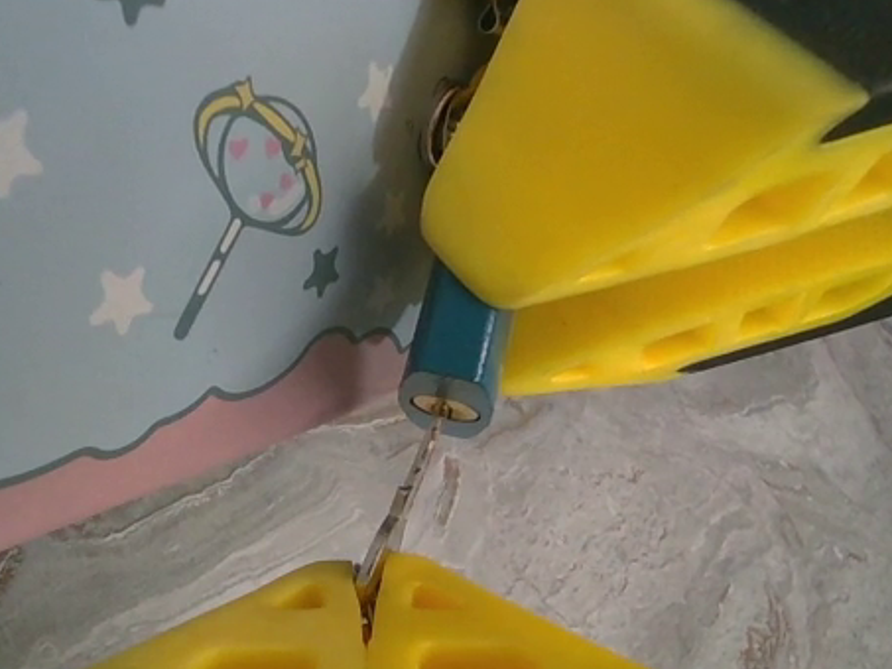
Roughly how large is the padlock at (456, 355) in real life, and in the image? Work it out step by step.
Real span ≈ 1.6 cm
Opposite edges: (441, 425), (471, 294)
Span in the image = √((471 − 441)² + (425 − 294)²) = 134 px
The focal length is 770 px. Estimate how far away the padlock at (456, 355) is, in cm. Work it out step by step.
Depth = focal length × real span ÷ span in the image = 770 × 1.6 ÷ 134 = 9.2 cm
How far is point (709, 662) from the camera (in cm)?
23.5
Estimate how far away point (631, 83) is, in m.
0.066
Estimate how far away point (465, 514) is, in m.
0.218
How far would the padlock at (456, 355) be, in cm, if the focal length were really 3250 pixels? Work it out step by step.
Depth = focal length × real span ÷ span in the image = 3250 × 1.6 ÷ 134 = 38.8 cm
